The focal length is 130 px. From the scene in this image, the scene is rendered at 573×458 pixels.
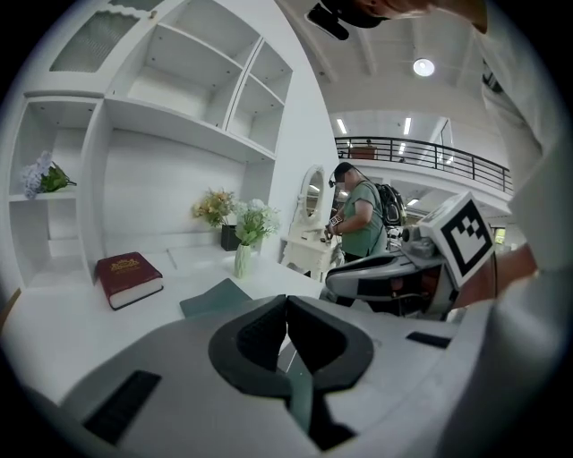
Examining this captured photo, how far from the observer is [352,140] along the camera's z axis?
12.752 feet

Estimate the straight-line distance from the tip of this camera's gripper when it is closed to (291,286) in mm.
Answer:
409

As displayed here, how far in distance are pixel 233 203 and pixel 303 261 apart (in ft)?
2.54

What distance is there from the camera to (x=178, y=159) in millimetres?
479

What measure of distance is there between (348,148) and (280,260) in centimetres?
449.4

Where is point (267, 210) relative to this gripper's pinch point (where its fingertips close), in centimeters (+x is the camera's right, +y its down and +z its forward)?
(-6.2, -10.7, 27.7)

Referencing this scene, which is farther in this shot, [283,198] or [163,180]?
[283,198]

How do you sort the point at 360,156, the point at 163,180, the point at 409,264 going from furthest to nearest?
the point at 360,156 → the point at 163,180 → the point at 409,264

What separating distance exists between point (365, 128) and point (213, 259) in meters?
5.78

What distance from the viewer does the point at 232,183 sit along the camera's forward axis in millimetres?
739

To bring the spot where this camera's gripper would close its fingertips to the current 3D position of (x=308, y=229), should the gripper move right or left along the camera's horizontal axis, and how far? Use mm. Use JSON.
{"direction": "right", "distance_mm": 228}

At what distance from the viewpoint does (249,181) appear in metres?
0.75

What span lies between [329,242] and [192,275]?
3.952 feet

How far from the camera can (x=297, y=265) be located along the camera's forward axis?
1.23m

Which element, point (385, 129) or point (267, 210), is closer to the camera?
point (267, 210)

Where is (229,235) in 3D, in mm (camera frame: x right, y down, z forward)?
(-282, 32, 651)

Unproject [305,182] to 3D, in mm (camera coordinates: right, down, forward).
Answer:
(210, -502, 1381)

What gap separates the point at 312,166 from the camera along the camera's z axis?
1.43 metres

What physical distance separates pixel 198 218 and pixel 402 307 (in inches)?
31.24

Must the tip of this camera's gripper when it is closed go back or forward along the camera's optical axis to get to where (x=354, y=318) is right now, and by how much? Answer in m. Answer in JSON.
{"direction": "back", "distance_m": 0.047}

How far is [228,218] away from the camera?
765mm

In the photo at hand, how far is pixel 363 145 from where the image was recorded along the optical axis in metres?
3.73

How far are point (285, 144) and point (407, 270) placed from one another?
1178 millimetres

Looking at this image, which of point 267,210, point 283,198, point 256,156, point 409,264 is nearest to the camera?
point 409,264

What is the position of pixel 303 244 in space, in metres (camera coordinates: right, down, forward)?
(0.160, 0.136, 1.182)

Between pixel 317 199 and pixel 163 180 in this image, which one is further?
pixel 317 199

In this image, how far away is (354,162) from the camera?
3.73 meters
